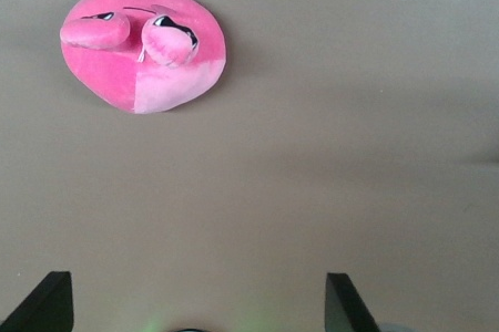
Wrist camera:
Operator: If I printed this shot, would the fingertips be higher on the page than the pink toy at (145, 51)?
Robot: no
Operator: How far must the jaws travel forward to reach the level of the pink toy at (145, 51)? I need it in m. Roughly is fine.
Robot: approx. 0.27 m
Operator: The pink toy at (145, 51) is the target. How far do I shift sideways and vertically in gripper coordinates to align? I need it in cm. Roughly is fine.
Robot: left 7 cm; up 12 cm
